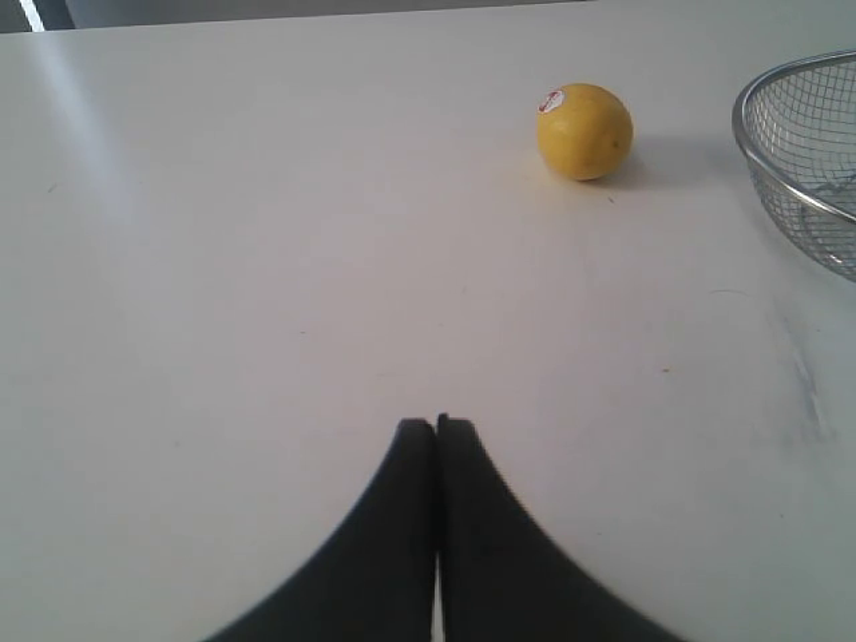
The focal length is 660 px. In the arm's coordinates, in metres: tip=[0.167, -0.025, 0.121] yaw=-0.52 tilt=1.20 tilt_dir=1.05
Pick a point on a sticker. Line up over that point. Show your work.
Sticker: at (551, 100)
Going straight down, the gripper lands: below the image
Offset right in the image ≈ 0.074 m
Offset up in the image ≈ 0.306 m
Image right, in the arm's axes = (cos(yaw), sin(yaw)) = (cos(-0.52), sin(-0.52)) = (0.868, -0.497)
Image up, in the arm's axes = (-sin(yaw), cos(yaw)) = (0.497, 0.868)
Move = offset right · image right + offset up · image up = 0.074 · (0.868, -0.497) + 0.306 · (0.497, 0.868) = (0.216, 0.229) m
Goal = tip + move = (0.167, -0.025) + (0.216, 0.229) = (0.383, 0.204) m
Distance to move = √(0.216² + 0.229²) = 0.315 m
Lined up before the move (within 0.02 m)? 0.315 ≥ 0.02, so no
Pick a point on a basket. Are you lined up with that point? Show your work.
Basket: at (803, 134)
Going straight down, the gripper lands: below the image
Offset right in the image ≈ 0.224 m
Offset up in the image ≈ 0.294 m
Image right, in the arm's axes = (cos(yaw), sin(yaw)) = (cos(-0.52), sin(-0.52)) = (0.868, -0.497)
Image up, in the arm's axes = (-sin(yaw), cos(yaw)) = (0.497, 0.868)
Move = offset right · image right + offset up · image up = 0.224 · (0.868, -0.497) + 0.294 · (0.497, 0.868) = (0.341, 0.144) m
Goal = tip + move = (0.167, -0.025) + (0.341, 0.144) = (0.508, 0.119) m
Distance to move = √(0.341² + 0.144²) = 0.370 m
Lined up (within 0.02 m)? 0.370 ≥ 0.02, so no
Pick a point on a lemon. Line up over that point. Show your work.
Lemon: at (589, 134)
Going straight down, the gripper lands: below the image
Offset right in the image ≈ 0.092 m
Offset up in the image ≈ 0.278 m
Image right, in the arm's axes = (cos(yaw), sin(yaw)) = (cos(-0.52), sin(-0.52)) = (0.868, -0.497)
Image up, in the arm's axes = (-sin(yaw), cos(yaw)) = (0.497, 0.868)
Move = offset right · image right + offset up · image up = 0.092 · (0.868, -0.497) + 0.278 · (0.497, 0.868) = (0.218, 0.196) m
Goal = tip + move = (0.167, -0.025) + (0.218, 0.196) = (0.385, 0.171) m
Distance to move = √(0.218² + 0.196²) = 0.293 m
Lined up before the move (within 0.02 m)? 0.293 ≥ 0.02, so no
